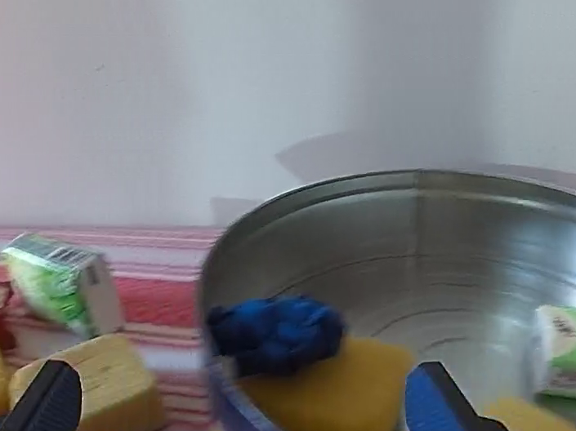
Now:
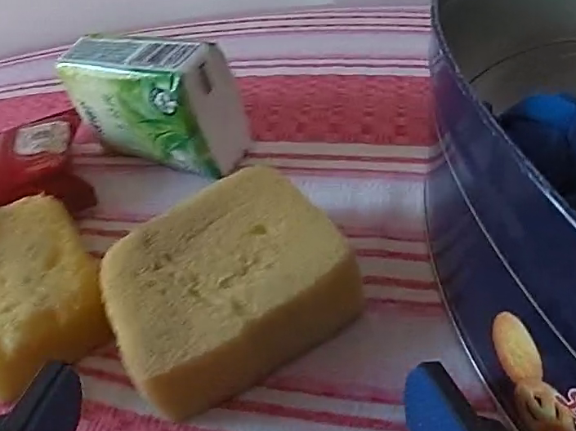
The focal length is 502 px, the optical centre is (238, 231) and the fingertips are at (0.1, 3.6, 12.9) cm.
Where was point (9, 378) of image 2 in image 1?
out of view
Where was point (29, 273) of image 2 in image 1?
out of view
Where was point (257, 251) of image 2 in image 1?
[101, 379]
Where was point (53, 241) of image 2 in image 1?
out of view
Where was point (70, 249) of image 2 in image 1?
out of view
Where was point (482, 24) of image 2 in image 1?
[286, 251]
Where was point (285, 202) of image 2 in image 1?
[125, 355]
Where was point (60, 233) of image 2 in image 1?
out of view
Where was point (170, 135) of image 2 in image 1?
[69, 309]
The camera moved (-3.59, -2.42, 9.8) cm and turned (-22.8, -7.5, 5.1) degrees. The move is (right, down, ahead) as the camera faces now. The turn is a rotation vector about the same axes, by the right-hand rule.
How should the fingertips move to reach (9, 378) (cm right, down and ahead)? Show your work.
Match in image 1: out of view, so can't triangulate
Estimated depth ≈ 13.7 cm
Right of the camera ≈ -7.0 cm
Down from the camera ≈ 4.5 cm
Offset = (right, down, depth) − fingertips = (-7.0, 4.5, 13.7) − (0.1, 3.6, 12.9) = (-7.1, 0.9, 0.8) cm
Is that point where the fingertips would close? no
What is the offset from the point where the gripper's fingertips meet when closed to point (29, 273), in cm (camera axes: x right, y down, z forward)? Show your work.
Match in image 1: out of view, so can't triangulate
Estimated depth ≈ 15.2 cm
Right of the camera ≈ -6.8 cm
Down from the camera ≈ 1.4 cm
Offset = (right, down, depth) − fingertips = (-6.8, 1.4, 15.2) − (0.1, 3.6, 12.9) = (-6.9, -2.2, 2.3) cm
Is that point where the fingertips would close? no
